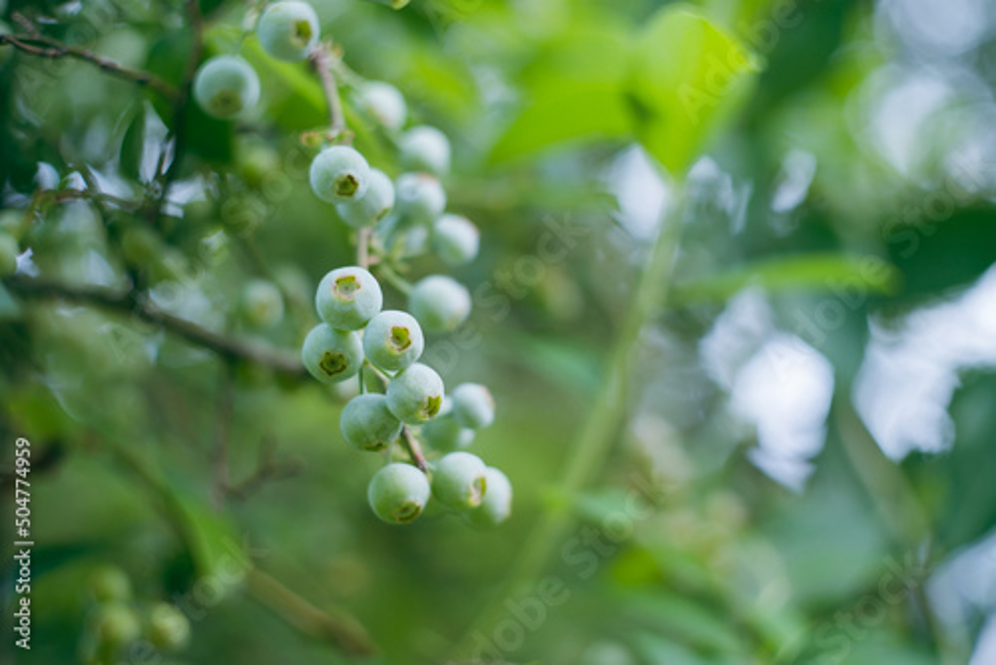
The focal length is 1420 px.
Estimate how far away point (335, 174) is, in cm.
20.8
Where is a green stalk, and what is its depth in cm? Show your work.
Location: (594, 423)
Opposite edges: (467, 654), (682, 192)
Size in pixels = √((682 - 467)² + (654 - 192)²) = 510 px
Real size ≈ 11.1 cm
Depth = focal length · real size / size in pixels = 1420 · 11.1 / 510 = 30.9 cm
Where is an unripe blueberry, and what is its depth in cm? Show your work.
Location: (226, 86)
Opposite edges: (194, 92), (257, 82)
Size in pixels = √((257 - 194)² + (92 - 82)²) = 64 px
Real size ≈ 1.0 cm
Depth = focal length · real size / size in pixels = 1420 · 1.0 / 64 = 22.2 cm
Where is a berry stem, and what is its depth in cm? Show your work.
Location: (329, 92)
Opposite edges: (319, 46), (343, 142)
Size in pixels = √((343 - 319)² + (142 - 46)²) = 99 px
Real size ≈ 1.6 cm
Depth = focal length · real size / size in pixels = 1420 · 1.6 / 99 = 22.9 cm
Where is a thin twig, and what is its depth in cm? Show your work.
Location: (224, 433)
Opposite edges: (220, 508), (228, 363)
Size in pixels = √((228 - 220)² + (508 - 363)²) = 145 px
Real size ≈ 2.9 cm
Depth = focal length · real size / size in pixels = 1420 · 2.9 / 145 = 28.4 cm
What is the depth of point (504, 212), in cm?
33.7
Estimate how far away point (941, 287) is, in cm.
35.2
